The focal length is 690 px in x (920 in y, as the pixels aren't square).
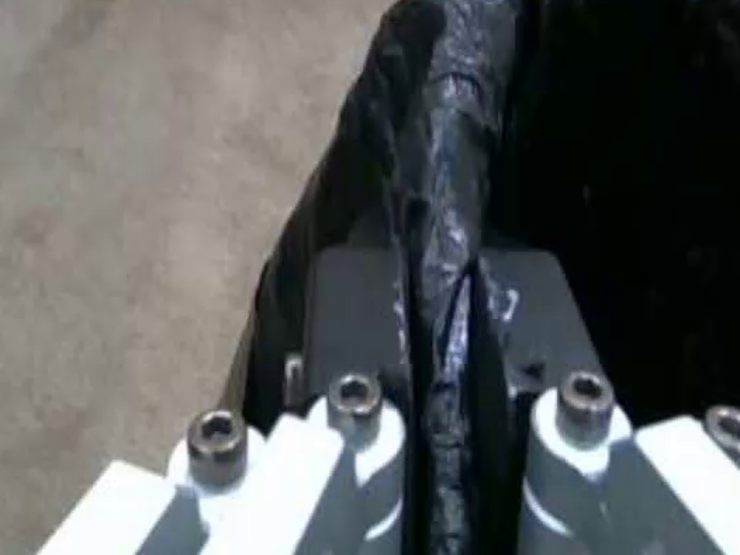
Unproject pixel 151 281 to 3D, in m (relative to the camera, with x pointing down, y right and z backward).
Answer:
(0.002, -0.201, -0.634)

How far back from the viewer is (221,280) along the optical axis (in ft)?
2.180

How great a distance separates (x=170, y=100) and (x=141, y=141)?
73 millimetres

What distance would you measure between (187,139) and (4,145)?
18.5 centimetres

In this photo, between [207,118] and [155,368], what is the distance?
0.294 meters

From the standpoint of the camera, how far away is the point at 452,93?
0.377 feet

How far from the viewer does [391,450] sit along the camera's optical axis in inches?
3.15

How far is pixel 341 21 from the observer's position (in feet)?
3.424

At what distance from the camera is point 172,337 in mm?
606

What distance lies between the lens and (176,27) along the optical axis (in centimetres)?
89.4

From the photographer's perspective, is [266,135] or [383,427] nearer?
[383,427]

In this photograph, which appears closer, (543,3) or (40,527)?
(543,3)

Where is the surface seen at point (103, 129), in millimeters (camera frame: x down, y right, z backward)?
(-119, -285, -732)

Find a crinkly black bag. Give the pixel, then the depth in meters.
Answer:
[673, 158], 0.207 meters

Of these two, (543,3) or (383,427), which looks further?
(543,3)

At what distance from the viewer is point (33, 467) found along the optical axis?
0.501 meters

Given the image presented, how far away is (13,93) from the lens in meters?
0.721

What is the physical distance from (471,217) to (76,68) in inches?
30.46
